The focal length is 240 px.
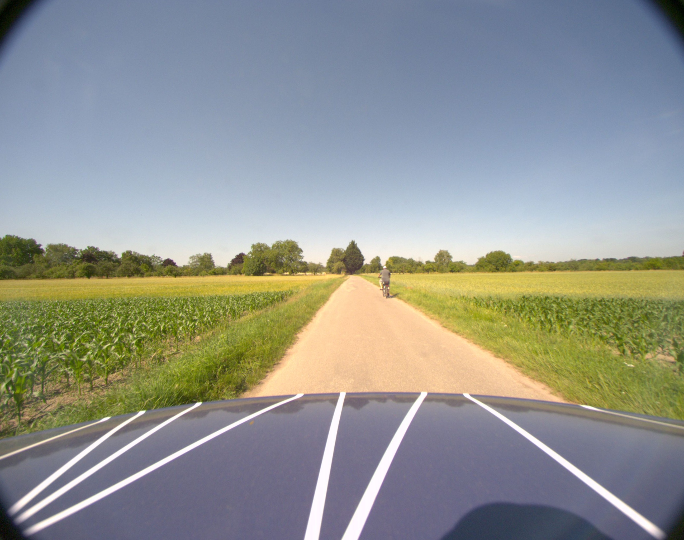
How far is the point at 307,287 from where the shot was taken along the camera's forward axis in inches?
870

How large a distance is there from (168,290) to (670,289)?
41519 mm

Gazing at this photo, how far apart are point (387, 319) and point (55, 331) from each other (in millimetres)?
10043

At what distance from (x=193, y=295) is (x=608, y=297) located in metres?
29.8

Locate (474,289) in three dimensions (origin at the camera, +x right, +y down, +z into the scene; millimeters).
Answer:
(9114, 1199, 16711)

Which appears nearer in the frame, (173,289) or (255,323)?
(255,323)

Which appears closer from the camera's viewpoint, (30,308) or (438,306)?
(438,306)

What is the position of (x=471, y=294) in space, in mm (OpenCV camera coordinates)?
(8378, 1404, 15738)

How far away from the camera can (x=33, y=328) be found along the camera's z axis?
839 centimetres

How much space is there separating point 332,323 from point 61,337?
289 inches

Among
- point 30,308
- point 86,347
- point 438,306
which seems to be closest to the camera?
point 86,347

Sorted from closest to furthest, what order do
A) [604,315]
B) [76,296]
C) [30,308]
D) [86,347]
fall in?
[86,347], [604,315], [30,308], [76,296]

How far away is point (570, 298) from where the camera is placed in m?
14.3

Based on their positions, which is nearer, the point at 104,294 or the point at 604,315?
the point at 604,315

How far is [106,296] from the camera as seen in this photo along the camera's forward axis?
2073 cm

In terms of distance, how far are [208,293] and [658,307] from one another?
28295mm

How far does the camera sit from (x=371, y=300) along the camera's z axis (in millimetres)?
12955

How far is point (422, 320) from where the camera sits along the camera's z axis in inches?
308

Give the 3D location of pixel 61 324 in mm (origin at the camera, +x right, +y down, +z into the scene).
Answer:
(-9597, 1756, 8163)

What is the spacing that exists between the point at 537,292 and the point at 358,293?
10.9 metres

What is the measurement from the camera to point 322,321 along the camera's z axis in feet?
26.1

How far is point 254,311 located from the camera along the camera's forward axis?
10014 mm

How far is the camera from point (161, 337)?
6.07m
